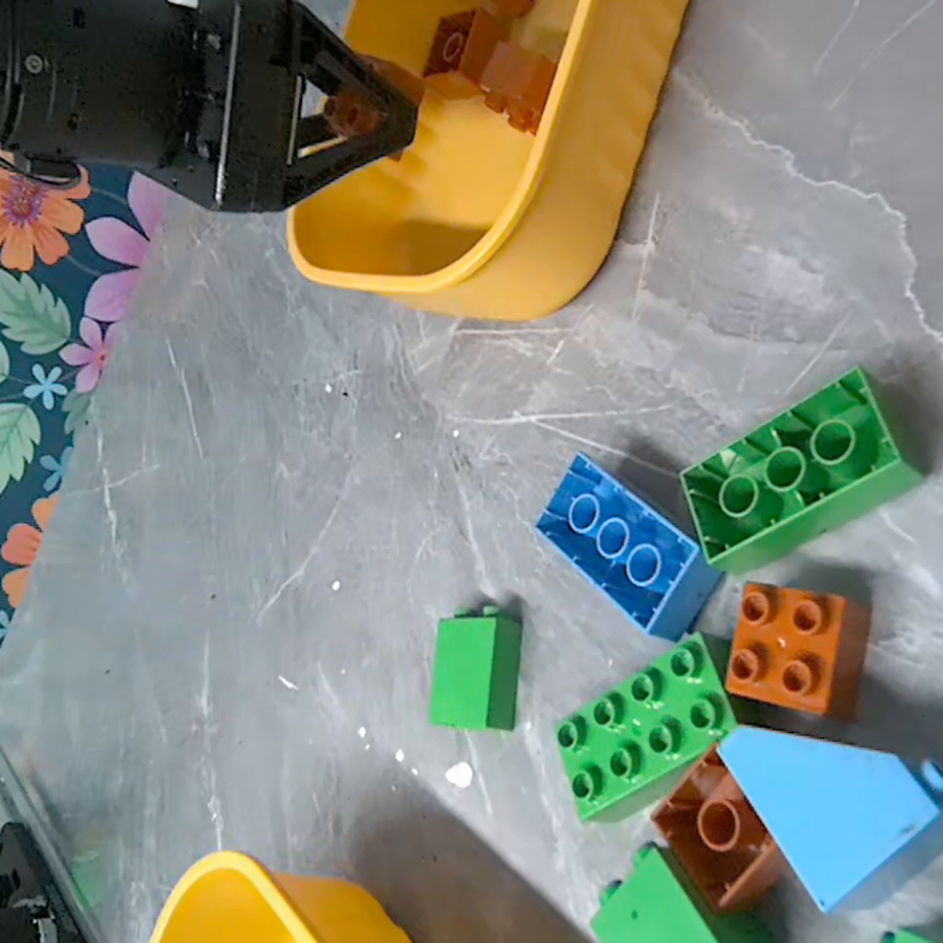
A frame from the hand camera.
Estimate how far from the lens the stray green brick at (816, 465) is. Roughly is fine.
28 centimeters from the camera.

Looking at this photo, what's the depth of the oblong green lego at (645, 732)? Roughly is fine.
29 centimeters or so.

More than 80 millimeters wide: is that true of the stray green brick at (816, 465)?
no

